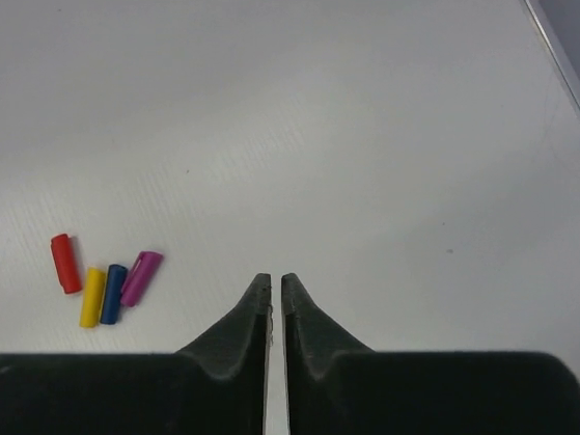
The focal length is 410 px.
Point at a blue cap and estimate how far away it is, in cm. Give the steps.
Pixel: (116, 279)
Edge pixels: (107, 324), (119, 264)
Size in the image = √((119 - 107)² + (324 - 264)²) = 61 px
True size ≈ 4.2 cm
Depth = focal length × true size / size in the image = 410 × 4.2 / 61 = 28.2 cm
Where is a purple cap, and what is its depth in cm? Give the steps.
Pixel: (148, 260)
Edge pixels: (124, 304), (153, 252)
Size in the image = √((153 - 124)² + (304 - 252)²) = 60 px
True size ≈ 4.0 cm
Depth = focal length × true size / size in the image = 410 × 4.0 / 60 = 27.3 cm
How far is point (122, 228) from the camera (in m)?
0.295
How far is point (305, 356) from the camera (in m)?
0.075
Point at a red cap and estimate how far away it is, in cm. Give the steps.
Pixel: (60, 244)
Edge pixels: (58, 236), (73, 292)
Size in the image = √((73 - 58)² + (292 - 236)²) = 58 px
True size ≈ 4.1 cm
Depth = focal length × true size / size in the image = 410 × 4.1 / 58 = 29.0 cm
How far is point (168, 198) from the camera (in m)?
0.297
